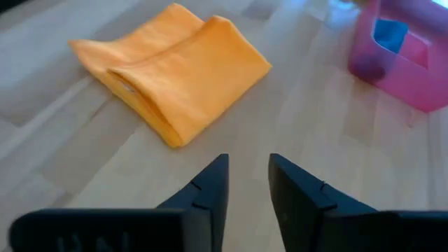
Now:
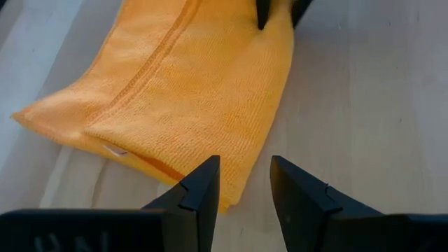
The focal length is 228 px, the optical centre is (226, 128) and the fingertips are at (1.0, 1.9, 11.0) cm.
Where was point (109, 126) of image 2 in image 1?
[128, 72]
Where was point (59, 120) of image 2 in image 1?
[95, 58]
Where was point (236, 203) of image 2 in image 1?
[184, 145]
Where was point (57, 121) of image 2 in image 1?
[93, 57]
